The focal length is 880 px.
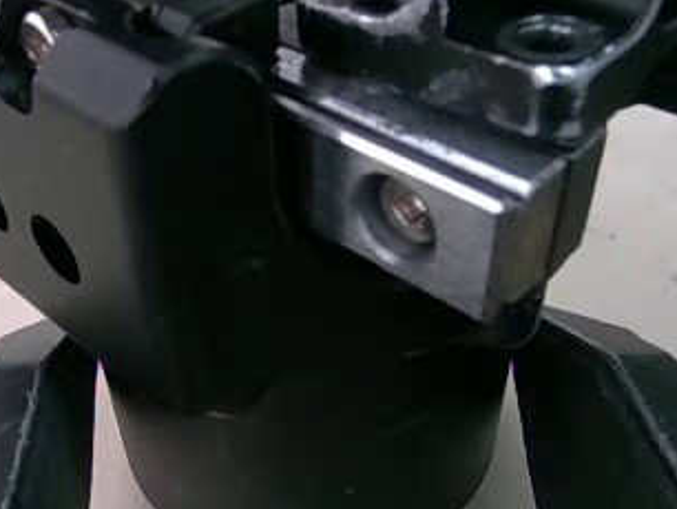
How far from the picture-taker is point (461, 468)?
0.311ft

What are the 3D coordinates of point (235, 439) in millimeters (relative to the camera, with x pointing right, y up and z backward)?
(-10, -17, -80)

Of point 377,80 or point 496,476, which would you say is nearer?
point 377,80

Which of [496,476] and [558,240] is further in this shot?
[496,476]

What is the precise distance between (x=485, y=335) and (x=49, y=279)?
3.8 centimetres

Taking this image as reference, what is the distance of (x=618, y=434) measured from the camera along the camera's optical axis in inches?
2.84

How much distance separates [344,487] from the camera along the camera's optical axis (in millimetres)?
88

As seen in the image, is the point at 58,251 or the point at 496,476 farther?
the point at 496,476

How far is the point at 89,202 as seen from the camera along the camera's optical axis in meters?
0.059

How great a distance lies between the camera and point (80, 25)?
57 mm

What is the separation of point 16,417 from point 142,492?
0.126 ft

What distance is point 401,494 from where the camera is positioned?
0.300ft

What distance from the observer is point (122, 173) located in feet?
0.183

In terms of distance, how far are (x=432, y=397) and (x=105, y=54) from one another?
4.5cm

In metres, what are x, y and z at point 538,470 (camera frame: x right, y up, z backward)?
(0.019, -0.021, -0.086)

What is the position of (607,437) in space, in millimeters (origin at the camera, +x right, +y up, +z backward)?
(22, -15, -74)

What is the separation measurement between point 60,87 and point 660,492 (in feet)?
0.170

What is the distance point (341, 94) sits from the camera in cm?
5.8

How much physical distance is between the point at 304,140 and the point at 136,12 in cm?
1.4

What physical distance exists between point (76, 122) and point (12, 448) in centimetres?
2.6

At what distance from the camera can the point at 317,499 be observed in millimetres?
88
